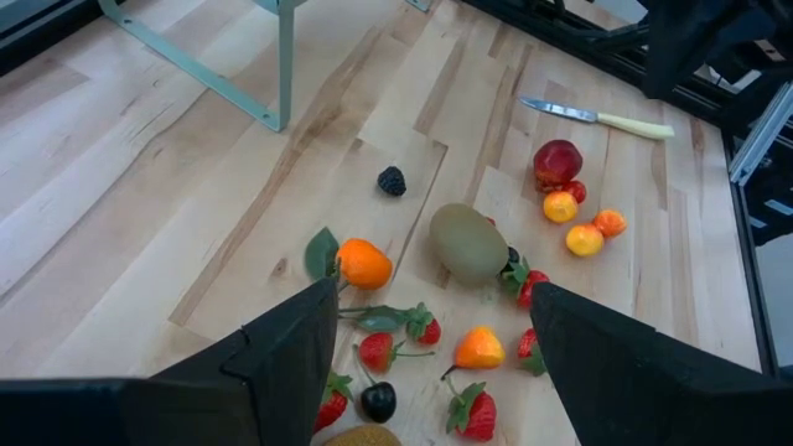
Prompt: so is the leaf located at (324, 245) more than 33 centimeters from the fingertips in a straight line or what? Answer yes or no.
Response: no

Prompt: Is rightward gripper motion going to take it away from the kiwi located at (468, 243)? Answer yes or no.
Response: no

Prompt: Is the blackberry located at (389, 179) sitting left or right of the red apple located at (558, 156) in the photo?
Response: left

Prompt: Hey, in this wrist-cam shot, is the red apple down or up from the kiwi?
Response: up

